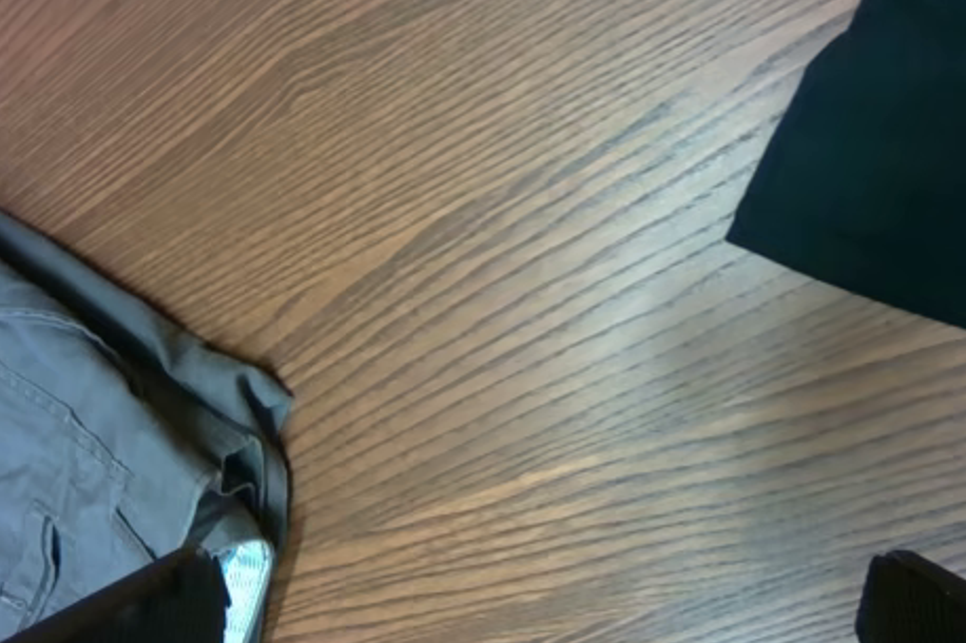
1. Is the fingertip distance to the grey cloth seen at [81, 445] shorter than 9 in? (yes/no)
no
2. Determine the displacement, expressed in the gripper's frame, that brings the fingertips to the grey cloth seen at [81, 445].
left by 9.7 in / down by 5.2 in / forward by 9.0 in
